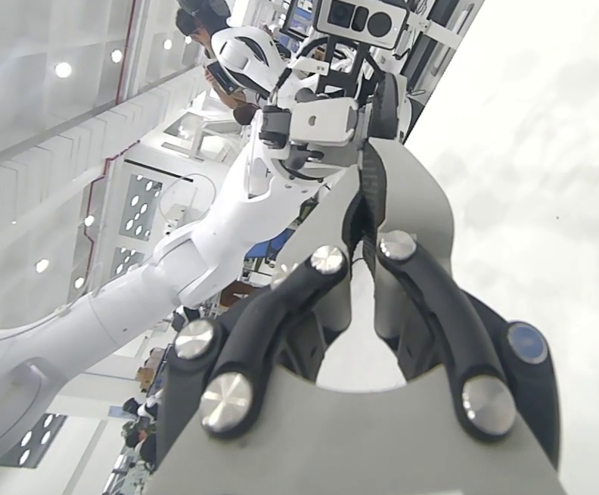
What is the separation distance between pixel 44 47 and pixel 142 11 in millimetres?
1369

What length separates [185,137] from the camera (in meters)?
5.891

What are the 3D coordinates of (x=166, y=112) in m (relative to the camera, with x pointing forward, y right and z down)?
(5.807, -2.141, -2.295)

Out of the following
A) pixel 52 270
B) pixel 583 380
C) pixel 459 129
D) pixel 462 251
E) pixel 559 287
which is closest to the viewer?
pixel 583 380

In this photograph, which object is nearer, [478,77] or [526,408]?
[526,408]

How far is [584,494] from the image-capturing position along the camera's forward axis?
0.615 feet

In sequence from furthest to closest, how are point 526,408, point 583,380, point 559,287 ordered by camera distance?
point 559,287
point 583,380
point 526,408

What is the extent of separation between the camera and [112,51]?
488.2 centimetres

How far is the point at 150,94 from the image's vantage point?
5.477 meters

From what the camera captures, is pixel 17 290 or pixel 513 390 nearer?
pixel 513 390

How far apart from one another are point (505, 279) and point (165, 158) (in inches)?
245.52

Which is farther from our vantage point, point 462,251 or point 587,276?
point 462,251

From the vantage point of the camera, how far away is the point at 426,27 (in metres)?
1.191

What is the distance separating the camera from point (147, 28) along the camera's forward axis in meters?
4.929

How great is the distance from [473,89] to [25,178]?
17.737 feet

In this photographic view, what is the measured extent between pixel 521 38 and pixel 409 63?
2.462m

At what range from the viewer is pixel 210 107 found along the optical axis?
5863 millimetres

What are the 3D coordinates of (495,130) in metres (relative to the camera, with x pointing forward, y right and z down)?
(0.309, 0.207, -0.121)

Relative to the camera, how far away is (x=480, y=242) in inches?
11.93

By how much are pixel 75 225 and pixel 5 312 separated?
1243 mm

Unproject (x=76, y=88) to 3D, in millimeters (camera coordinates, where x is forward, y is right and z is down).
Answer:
(4760, -2877, -2152)

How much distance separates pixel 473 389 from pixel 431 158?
42.3 cm

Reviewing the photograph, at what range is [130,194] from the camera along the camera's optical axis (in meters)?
5.970
